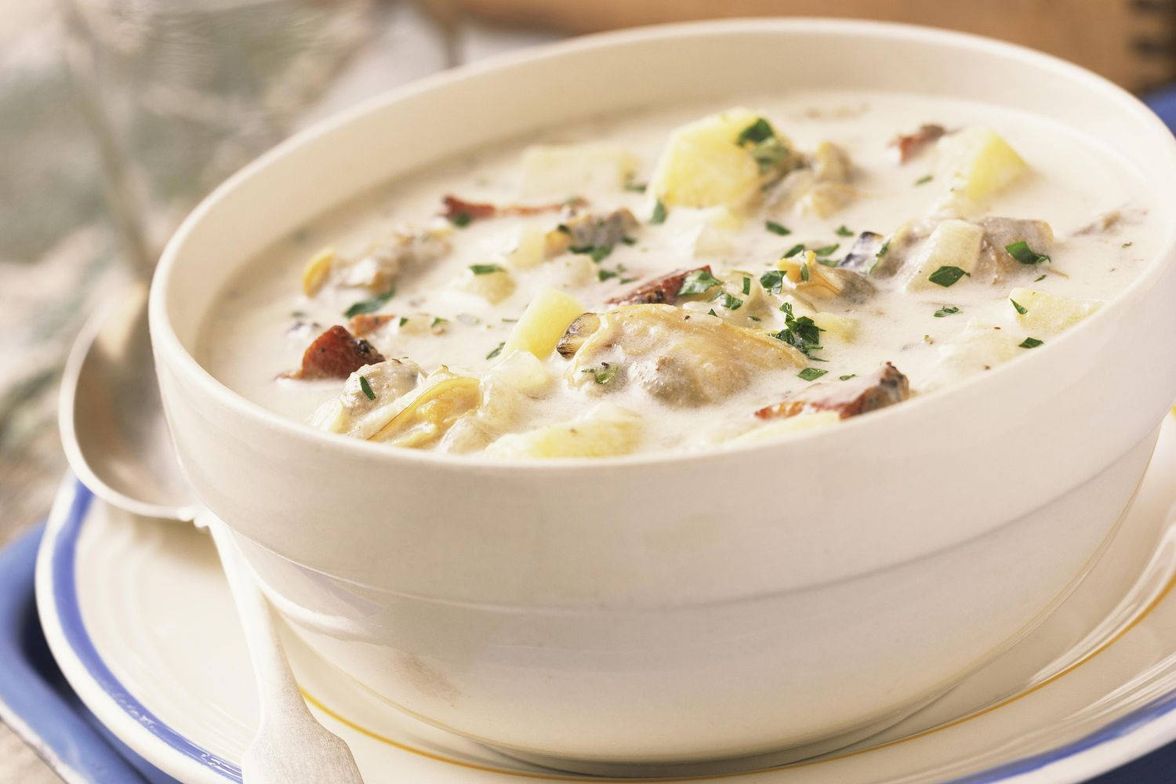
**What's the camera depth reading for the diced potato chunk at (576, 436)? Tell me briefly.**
Roughly 24.8 cm.

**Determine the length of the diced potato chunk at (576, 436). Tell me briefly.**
Roughly 1.9 cm at its longest.

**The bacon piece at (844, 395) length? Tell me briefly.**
Looks like 1.9 cm.

